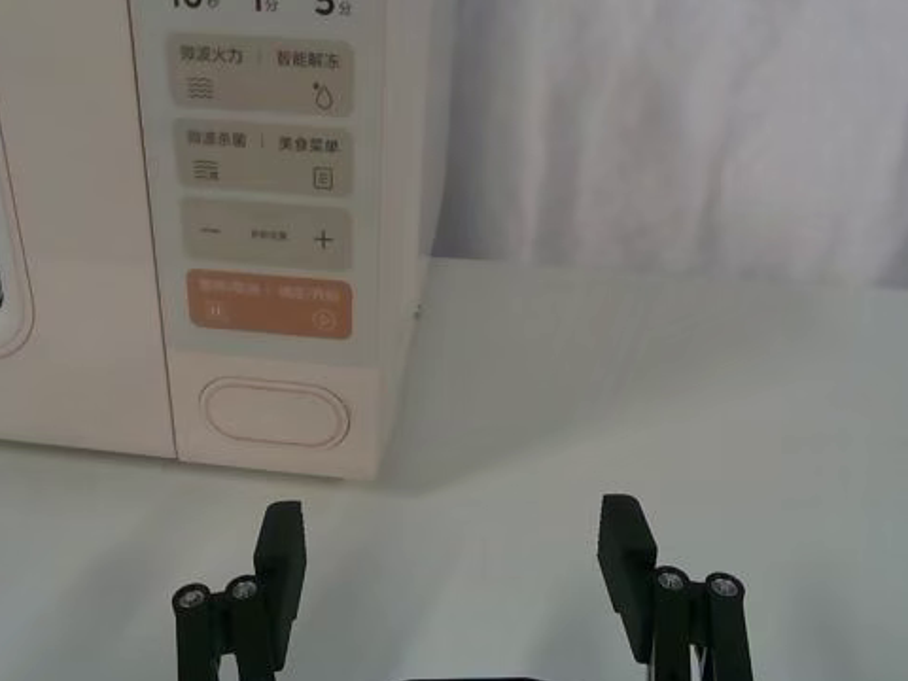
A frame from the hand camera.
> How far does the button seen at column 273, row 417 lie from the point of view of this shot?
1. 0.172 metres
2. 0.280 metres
2. 0.280 metres
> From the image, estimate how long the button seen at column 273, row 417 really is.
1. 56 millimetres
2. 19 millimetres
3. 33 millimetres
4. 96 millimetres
1. 56 millimetres
